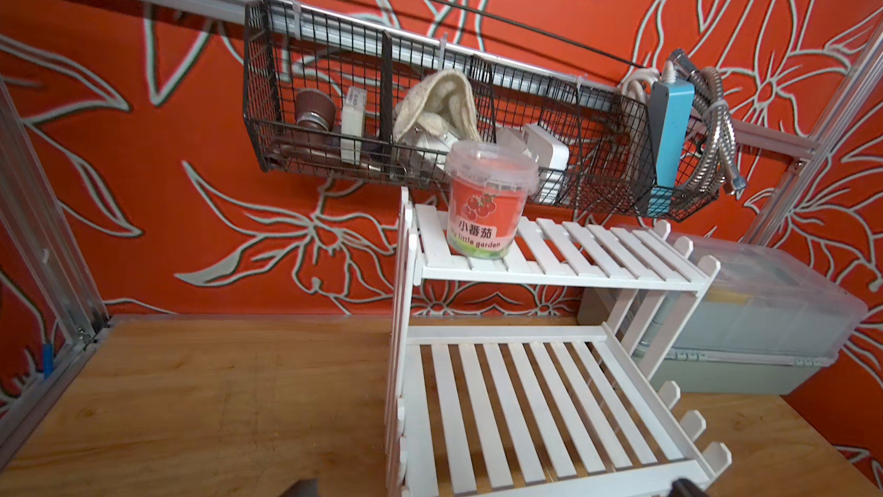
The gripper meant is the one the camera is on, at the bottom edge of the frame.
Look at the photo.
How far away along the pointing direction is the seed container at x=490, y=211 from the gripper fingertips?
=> 18.7 cm
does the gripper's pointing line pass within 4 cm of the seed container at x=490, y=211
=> yes
